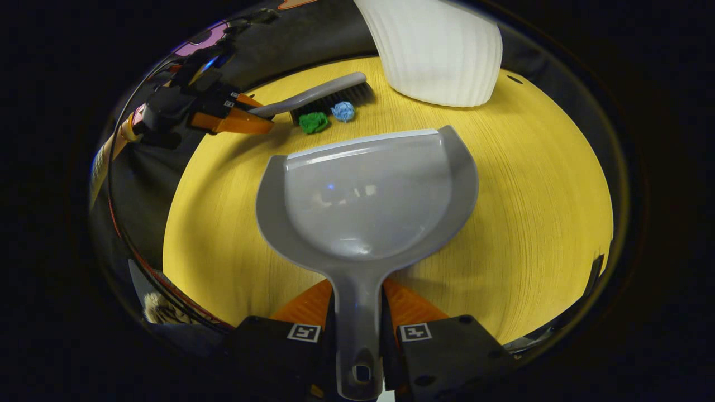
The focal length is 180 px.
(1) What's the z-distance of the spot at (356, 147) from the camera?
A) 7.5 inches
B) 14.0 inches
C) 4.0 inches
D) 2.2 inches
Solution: A
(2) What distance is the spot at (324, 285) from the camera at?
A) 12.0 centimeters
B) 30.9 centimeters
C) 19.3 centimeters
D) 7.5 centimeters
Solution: A
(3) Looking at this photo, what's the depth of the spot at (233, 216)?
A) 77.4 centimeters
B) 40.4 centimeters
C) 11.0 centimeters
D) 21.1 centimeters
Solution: D
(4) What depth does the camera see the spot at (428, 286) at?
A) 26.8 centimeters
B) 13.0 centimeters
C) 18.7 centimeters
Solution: B
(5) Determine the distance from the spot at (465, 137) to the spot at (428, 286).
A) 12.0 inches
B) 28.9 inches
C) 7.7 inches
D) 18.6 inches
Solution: C
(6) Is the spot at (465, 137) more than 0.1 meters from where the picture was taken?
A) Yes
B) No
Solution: A
